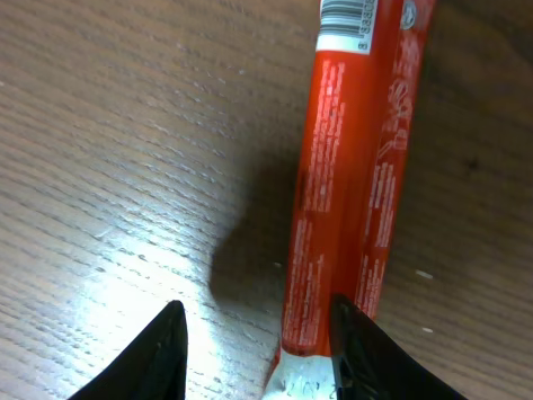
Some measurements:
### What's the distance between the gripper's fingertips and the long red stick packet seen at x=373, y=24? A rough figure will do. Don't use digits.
eight centimetres

